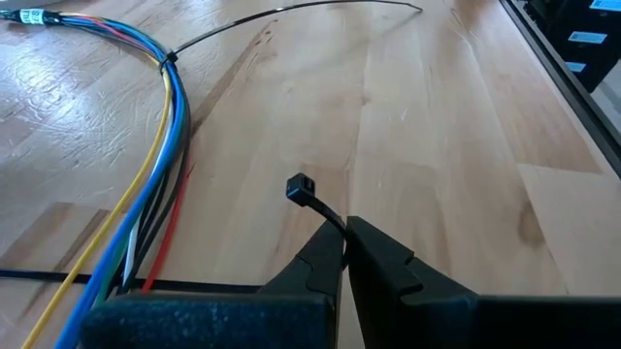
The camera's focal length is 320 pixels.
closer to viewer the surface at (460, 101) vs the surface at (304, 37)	surface at (460, 101)
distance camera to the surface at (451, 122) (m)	0.194
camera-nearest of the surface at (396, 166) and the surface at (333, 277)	surface at (333, 277)
